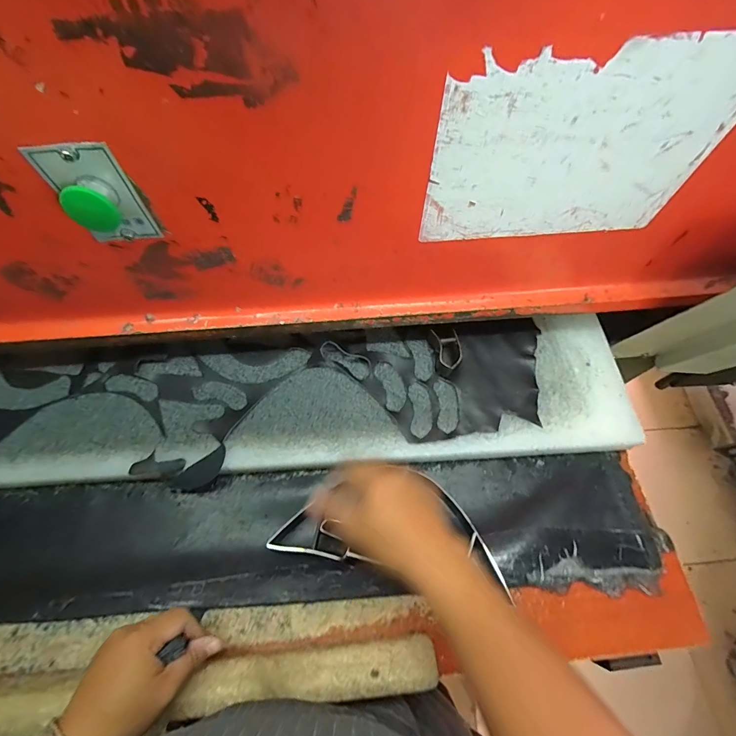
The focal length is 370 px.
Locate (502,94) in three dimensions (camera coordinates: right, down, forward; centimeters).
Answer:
(9.7, -19.6, 26.4)

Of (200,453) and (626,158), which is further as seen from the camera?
(200,453)

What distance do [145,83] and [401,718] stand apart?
0.596 metres

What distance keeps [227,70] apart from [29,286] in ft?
1.110

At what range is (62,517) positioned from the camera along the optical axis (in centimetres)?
43.8

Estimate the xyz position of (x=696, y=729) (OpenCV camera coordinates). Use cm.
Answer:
(106.2, 116.9, 119.0)

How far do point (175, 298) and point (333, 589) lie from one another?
0.378 metres

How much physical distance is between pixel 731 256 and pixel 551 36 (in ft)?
1.333

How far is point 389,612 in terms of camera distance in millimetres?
402

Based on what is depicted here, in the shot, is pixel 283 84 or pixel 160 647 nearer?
pixel 283 84

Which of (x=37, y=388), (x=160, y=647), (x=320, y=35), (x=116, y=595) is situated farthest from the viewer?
(x=37, y=388)

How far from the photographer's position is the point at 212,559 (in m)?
0.424

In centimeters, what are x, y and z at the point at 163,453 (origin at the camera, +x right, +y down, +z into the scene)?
(-24.8, 10.4, 44.7)

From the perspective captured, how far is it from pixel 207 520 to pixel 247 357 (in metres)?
0.214

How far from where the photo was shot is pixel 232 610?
1.299 feet

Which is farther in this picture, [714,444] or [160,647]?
[714,444]

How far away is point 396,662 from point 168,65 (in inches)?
20.34

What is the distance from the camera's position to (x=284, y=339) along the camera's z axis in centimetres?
52.6

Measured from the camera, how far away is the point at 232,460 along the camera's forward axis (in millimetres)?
449

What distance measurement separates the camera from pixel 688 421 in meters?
1.582

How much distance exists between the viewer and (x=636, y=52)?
246 millimetres

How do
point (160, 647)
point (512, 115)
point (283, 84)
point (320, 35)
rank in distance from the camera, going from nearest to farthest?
point (320, 35)
point (283, 84)
point (512, 115)
point (160, 647)

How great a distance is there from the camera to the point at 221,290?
42.5 cm
